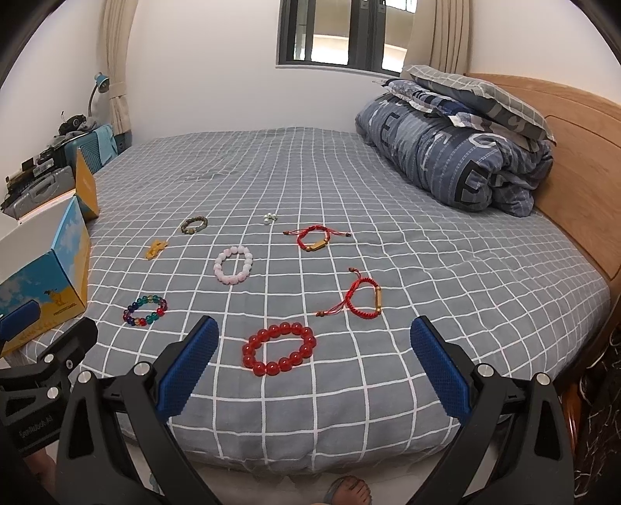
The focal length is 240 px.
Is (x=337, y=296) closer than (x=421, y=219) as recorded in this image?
Yes

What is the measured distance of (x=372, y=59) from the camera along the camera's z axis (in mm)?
1027

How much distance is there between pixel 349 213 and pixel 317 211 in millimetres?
69

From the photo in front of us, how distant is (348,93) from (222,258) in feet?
3.90

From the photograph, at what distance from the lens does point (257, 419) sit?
174mm

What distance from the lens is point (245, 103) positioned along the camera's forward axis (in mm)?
1081

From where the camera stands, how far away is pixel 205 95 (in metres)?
1.01

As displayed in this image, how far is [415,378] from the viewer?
20.7 cm

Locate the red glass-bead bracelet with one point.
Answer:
[278, 348]

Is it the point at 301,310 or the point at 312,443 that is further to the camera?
the point at 301,310

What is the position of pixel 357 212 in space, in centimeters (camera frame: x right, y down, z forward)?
(8.9, -8.9, 51.8)

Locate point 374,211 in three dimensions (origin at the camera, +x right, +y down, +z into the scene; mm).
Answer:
(128, -93, 524)

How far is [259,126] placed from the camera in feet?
3.83

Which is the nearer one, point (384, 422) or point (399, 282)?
point (384, 422)

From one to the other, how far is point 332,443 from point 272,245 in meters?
0.31

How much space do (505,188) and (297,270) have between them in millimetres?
721

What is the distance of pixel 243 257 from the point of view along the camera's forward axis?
36.3 cm

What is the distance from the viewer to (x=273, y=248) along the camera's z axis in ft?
1.27
